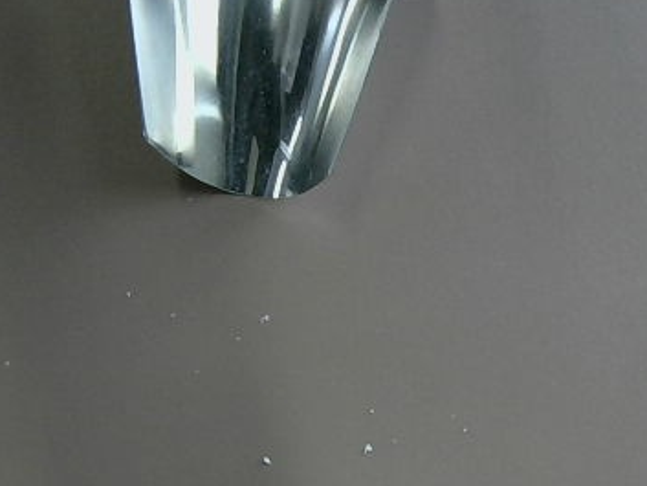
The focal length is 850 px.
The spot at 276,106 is 2.0 centimetres above the work surface.
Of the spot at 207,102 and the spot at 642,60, the spot at 207,102 is higher.
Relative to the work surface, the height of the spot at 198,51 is 2.6 centimetres.
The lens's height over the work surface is 32.6 centimetres.
